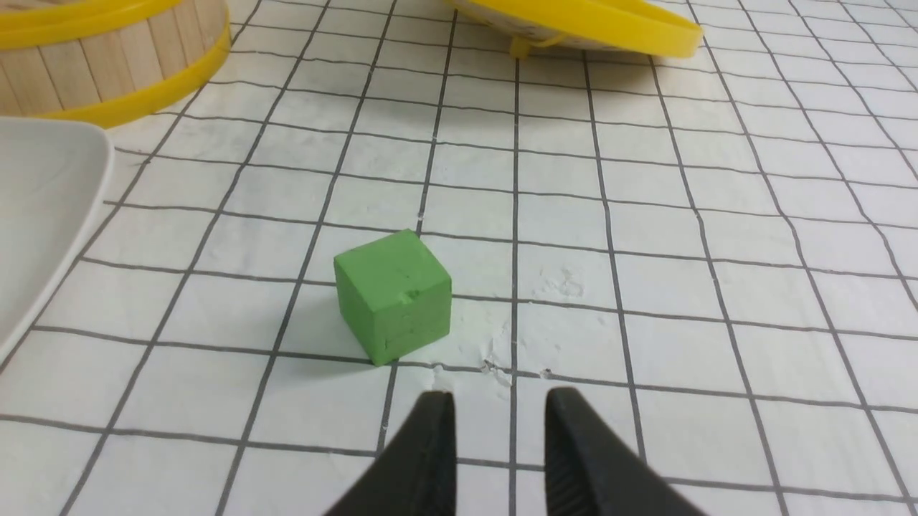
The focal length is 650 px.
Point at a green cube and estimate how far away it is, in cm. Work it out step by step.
Pixel: (393, 280)
Edge pixels: (370, 243), (420, 347)
Size in the image = sqrt((420 - 370)^2 + (347 - 243)^2) = 115 px
True size: about 4.6 cm
Distance = focal length * true size / size in the image = 650 * 4.6 / 115 = 26.0 cm
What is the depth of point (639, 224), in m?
0.332
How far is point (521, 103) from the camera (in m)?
0.410
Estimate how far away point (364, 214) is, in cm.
32.3
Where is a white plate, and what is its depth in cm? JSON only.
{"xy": [55, 153], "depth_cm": 31.4}
